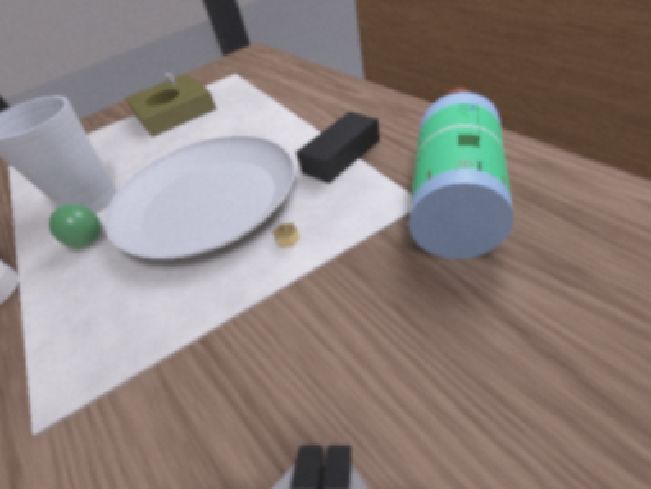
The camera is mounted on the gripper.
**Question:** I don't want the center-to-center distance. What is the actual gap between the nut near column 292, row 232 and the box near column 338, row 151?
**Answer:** Approximately 7 cm.

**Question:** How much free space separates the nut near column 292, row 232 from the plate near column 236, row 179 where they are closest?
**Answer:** Approximately 1 cm.

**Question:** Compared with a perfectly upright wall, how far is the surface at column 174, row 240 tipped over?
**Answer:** Approximately 89°.

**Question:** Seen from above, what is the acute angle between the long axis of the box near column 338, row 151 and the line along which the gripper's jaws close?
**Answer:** Approximately 51°.

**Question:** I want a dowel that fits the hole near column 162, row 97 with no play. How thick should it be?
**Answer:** Approximately 5 cm.

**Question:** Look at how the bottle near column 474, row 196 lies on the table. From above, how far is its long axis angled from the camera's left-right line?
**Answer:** Approximately 78°.

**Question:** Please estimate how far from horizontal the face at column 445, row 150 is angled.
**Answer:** Approximately 20°.

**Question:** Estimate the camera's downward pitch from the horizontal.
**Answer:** Approximately 43°.

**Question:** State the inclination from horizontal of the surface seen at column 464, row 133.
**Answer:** Approximately 3°.

